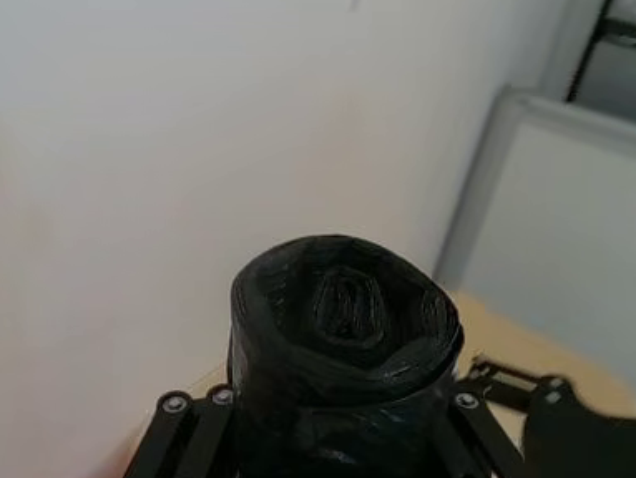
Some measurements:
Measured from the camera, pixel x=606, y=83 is 1.212 m away.
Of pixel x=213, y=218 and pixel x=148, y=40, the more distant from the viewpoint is pixel x=213, y=218.
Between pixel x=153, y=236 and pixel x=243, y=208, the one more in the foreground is pixel x=153, y=236.
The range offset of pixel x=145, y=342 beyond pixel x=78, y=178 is 0.084 m.
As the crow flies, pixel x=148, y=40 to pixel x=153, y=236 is 0.093 m.
